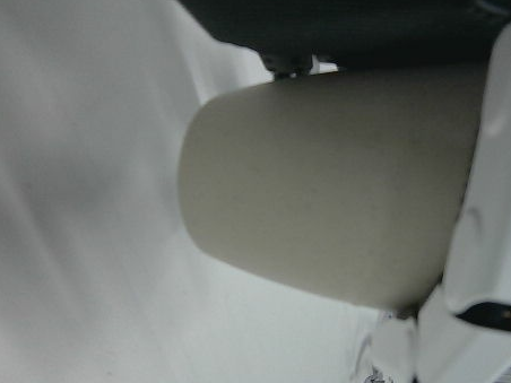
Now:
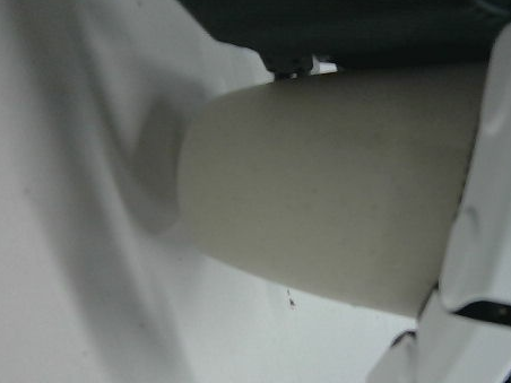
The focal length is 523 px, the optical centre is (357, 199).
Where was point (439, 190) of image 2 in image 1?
moved
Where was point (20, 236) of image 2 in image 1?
out of view
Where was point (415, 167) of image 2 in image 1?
moved
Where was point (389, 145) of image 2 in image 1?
moved
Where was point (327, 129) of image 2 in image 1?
moved
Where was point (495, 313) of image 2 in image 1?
on the gripper
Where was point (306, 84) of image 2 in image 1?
on the gripper
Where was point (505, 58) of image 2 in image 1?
on the gripper
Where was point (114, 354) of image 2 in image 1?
out of view
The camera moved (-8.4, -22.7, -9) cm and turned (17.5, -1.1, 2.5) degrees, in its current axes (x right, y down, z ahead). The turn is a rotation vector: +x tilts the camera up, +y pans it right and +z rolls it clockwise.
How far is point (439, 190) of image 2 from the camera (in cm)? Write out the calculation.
Match in image 1: it moved, so can't triangulate
Depth ≈ 10.6 cm
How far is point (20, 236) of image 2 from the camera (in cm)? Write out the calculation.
Match in image 1: out of view, so can't triangulate
Depth ≈ 11.7 cm
